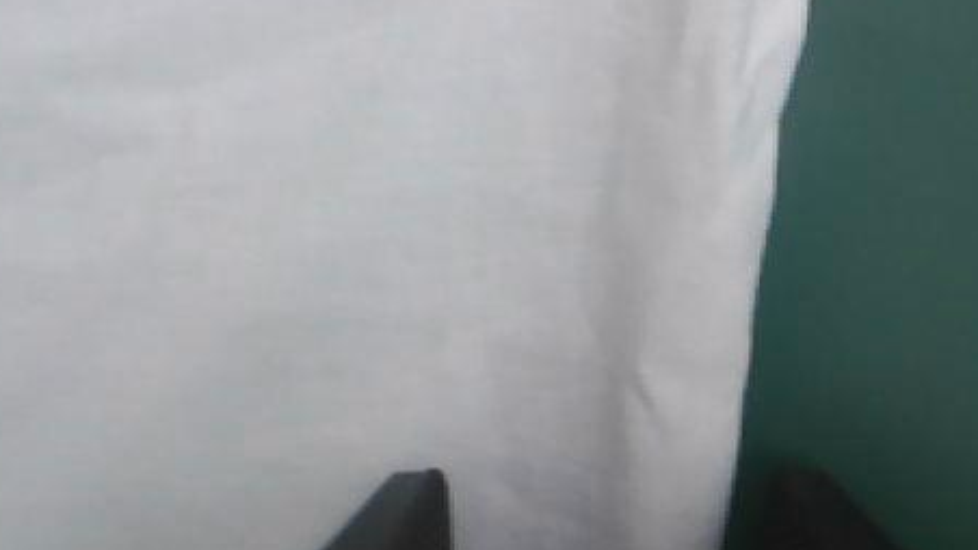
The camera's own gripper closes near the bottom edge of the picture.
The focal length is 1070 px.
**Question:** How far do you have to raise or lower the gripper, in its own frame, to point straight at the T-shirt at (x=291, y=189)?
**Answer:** 1.4 in up

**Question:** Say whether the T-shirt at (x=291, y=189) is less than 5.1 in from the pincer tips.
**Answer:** yes

